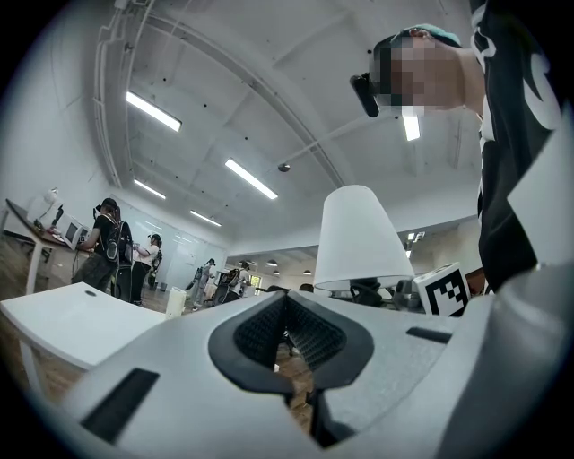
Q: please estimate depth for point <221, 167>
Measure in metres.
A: 3.220
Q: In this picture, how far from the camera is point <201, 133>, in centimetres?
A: 230.5
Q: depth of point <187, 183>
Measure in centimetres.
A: 393.2
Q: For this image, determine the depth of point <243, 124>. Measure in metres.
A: 2.116
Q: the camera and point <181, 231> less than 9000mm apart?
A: yes
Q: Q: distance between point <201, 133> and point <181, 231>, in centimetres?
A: 382.4
